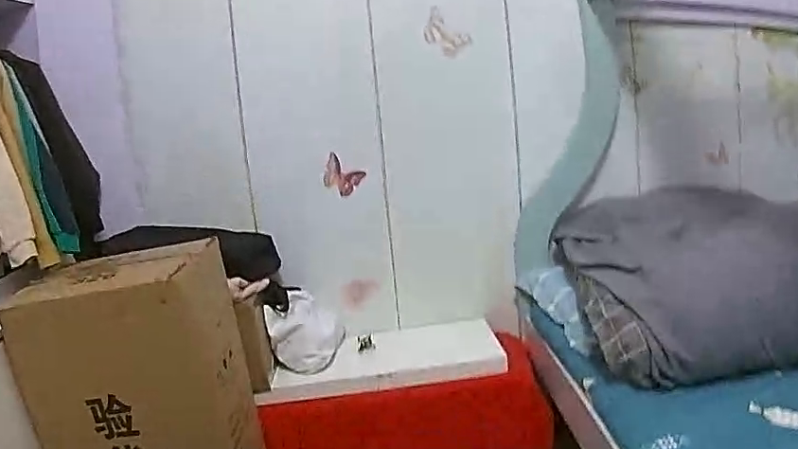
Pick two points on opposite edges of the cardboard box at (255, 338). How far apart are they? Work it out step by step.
Real size ≈ 24.1 cm
Opposite edges: (247, 301), (266, 389)
Size in pixels = √((266 - 247)² + (389 - 301)²) = 90 px
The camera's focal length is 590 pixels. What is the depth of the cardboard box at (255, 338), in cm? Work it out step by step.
Depth = focal length × real size / size in pixels = 590 × 24.1 / 90 = 158.0 cm
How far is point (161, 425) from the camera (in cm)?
112.9
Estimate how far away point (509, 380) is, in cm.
151.8
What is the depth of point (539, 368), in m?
1.68
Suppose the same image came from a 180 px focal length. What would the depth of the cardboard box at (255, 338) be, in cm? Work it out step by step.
Depth = focal length × real size / size in pixels = 180 × 24.1 / 90 = 48.2 cm
